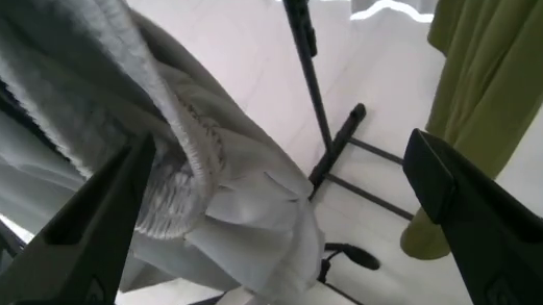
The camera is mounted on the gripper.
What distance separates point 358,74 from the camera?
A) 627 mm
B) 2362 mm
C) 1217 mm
C

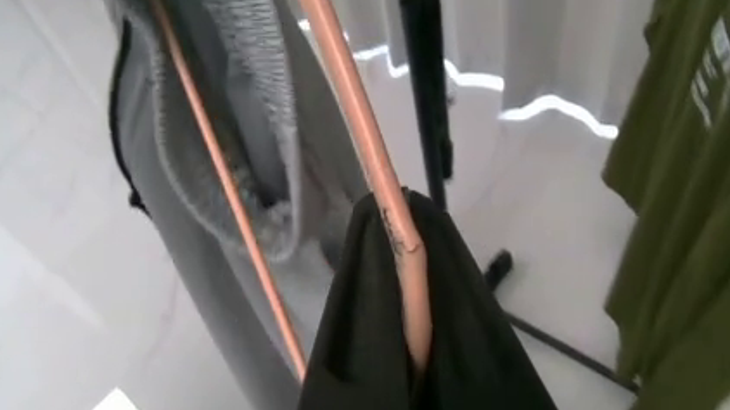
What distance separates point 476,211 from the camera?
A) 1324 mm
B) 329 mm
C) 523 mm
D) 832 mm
A

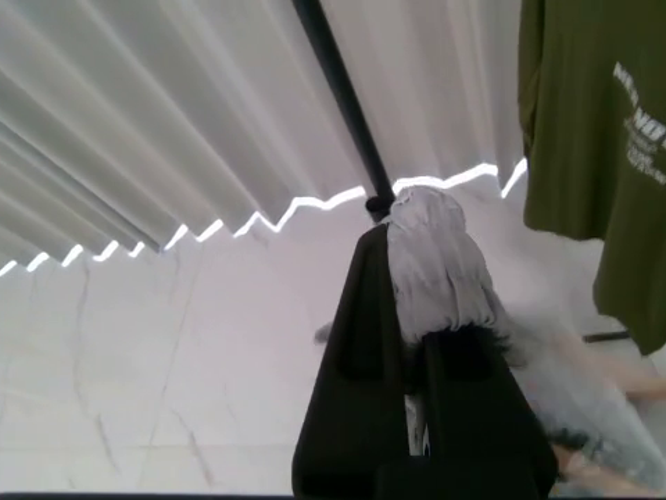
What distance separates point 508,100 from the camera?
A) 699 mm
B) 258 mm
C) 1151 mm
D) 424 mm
C

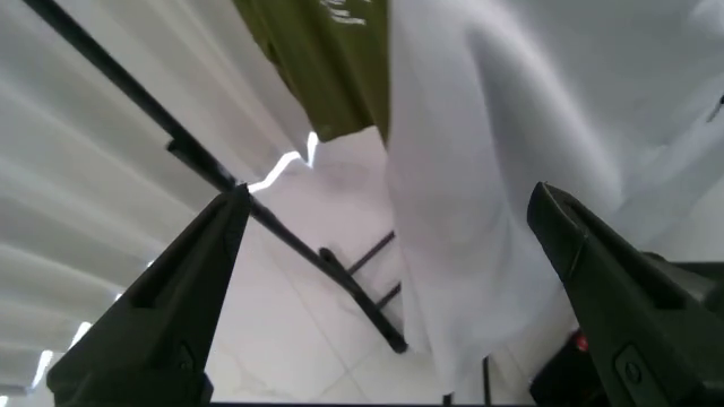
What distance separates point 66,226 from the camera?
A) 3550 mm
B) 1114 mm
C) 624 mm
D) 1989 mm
B

